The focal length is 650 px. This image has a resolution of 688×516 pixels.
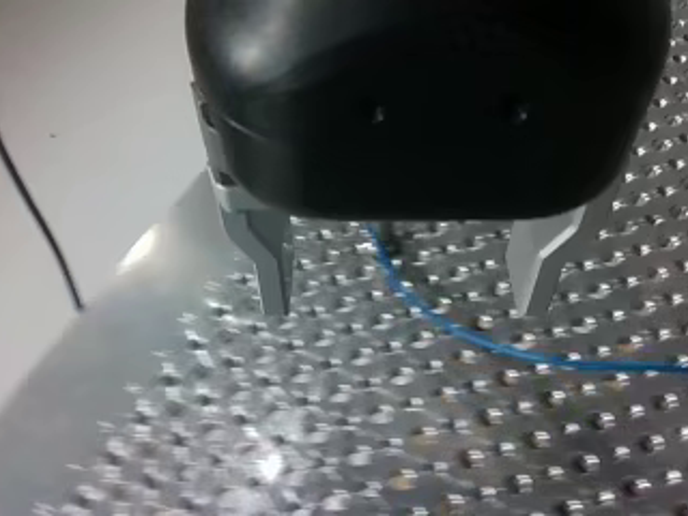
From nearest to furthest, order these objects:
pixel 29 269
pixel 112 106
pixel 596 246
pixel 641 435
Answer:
pixel 641 435, pixel 596 246, pixel 29 269, pixel 112 106

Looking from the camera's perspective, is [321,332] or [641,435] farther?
[321,332]

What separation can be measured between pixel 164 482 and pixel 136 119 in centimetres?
22.3

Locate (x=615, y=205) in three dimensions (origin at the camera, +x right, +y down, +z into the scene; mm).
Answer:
(135, -26, 323)

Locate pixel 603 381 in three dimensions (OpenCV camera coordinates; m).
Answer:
(0.109, 0.052, 0.273)

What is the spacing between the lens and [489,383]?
278mm

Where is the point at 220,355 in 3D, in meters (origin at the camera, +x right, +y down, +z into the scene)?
(-0.057, 0.045, 0.299)

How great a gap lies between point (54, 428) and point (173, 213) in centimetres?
12.1

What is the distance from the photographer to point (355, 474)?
26.3 cm

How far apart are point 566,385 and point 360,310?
3.80 inches

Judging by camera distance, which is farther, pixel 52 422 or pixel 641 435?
pixel 52 422

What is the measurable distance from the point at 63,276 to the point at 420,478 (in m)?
0.206

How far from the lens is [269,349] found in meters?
0.298

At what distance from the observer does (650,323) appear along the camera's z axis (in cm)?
28.6

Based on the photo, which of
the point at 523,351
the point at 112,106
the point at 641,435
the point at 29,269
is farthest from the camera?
the point at 112,106

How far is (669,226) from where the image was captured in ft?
1.027

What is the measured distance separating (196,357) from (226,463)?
5.2 centimetres

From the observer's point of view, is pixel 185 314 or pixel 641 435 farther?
pixel 185 314

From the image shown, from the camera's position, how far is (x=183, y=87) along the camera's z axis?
0.408 m

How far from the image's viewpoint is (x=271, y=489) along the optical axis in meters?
0.263

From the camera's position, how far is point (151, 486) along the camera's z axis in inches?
10.58

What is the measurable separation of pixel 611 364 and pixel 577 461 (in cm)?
4.5

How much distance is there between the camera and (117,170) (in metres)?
0.373
